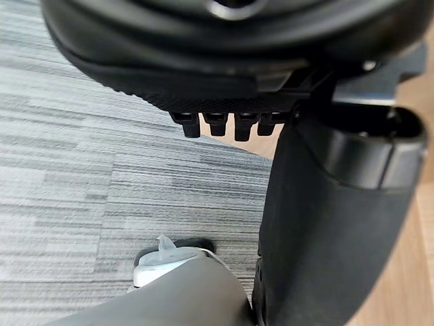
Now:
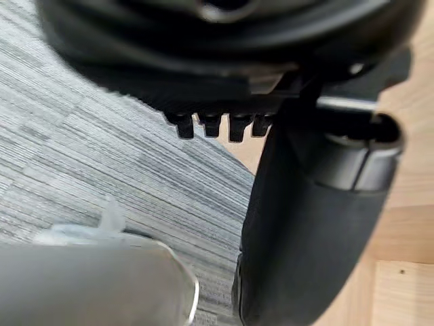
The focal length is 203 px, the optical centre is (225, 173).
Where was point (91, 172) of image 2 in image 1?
[145, 208]
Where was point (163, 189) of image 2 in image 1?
[199, 198]
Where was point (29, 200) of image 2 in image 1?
[116, 244]
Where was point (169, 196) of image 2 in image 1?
[206, 202]
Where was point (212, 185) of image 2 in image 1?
[236, 180]
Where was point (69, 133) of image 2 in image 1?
[118, 186]
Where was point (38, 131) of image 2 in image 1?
[98, 194]
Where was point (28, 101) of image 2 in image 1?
[81, 176]
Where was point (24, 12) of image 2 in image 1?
[41, 109]
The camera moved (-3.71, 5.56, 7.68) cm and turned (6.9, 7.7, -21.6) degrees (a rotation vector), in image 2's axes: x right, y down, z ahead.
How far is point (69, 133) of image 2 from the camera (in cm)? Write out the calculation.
Match in image 1: (118, 186)
Lens distortion: small
Without the rotation = (118, 186) rotated by (-6.9, -7.7, 21.6) degrees = (79, 163)
Shift in y = 163 − 133 = 30 px
Pixels from centre = 163 − 173 = -10 px
Depth = (focal length × move down − pixels from centre × move ahead) / shift = (203 × 5.56 − (-10) × 7.68) / 30 = (1128.68 − (-76.8)) / 30 = 1205.48 / 30 = 40.2 cm
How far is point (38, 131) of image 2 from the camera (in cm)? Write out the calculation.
Match in image 1: (98, 194)
Lens distortion: small
Without the rotation = (98, 194) rotated by (-6.9, -7.7, 21.6) degrees = (52, 163)
Shift in y = 163 − 131 = 32 px
Pixels from centre = 163 − 173 = -10 px
Depth = (focal length × move down − pixels from centre × move ahead) / shift = (203 × 5.56 − (-10) × 7.68) / 32 = (1128.68 − (-76.8)) / 32 = 1205.48 / 32 = 37.7 cm
